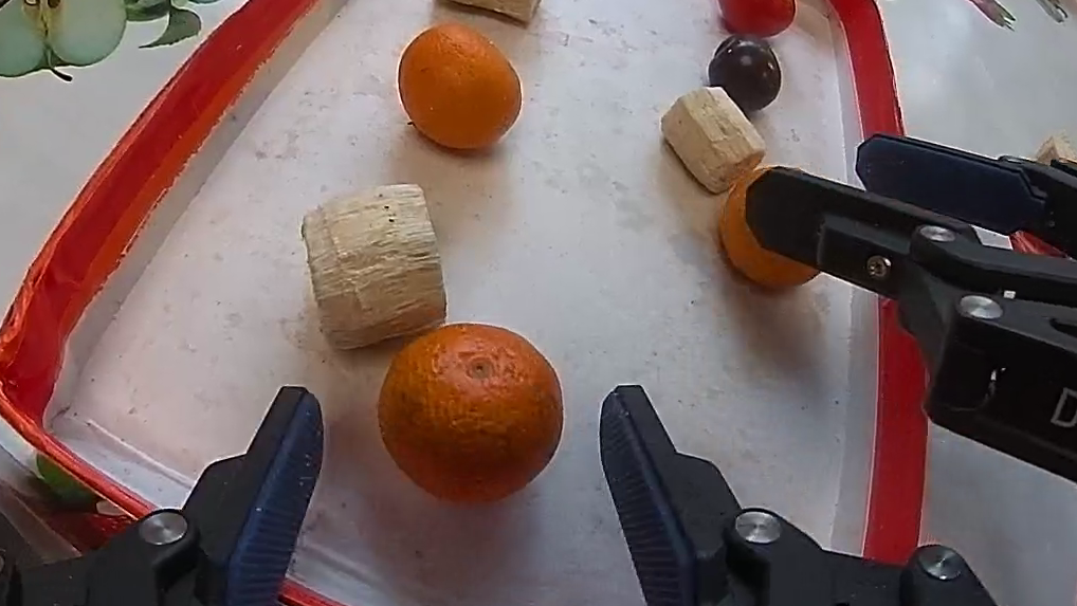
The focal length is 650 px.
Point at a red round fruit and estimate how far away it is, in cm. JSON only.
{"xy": [759, 4], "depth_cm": 22.2}
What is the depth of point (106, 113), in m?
0.175
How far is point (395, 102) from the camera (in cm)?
19.3
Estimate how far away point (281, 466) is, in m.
0.094
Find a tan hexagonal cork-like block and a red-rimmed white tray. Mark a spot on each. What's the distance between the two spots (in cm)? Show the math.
Tan hexagonal cork-like block: pixel (371, 248), depth ≈ 12.7 cm
Red-rimmed white tray: pixel (160, 319), depth ≈ 14.5 cm
Gap across the image ≈ 5.8 cm
Depth gap = 14.5 − 12.7 = 1.8 cm
Straight-line distance = √(gap across the image² + depth gap²) = √(5.8² + 1.8²) = 6.1 cm
